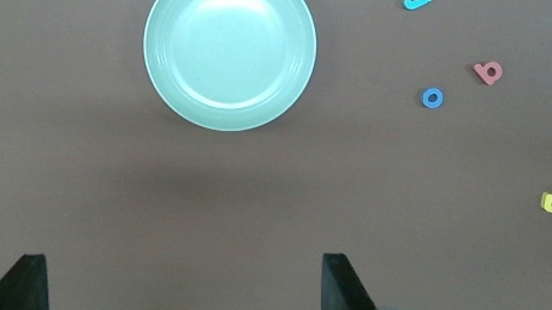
Input: Determine whether the gripper is lined up with the green plate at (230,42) to a tolerance of 34 millimetres.
1. Yes
2. No
Output: 2
Input: how far ahead of the gripper tips is the green plate along its axis
1. 399 millimetres
2. 725 millimetres
Output: 1
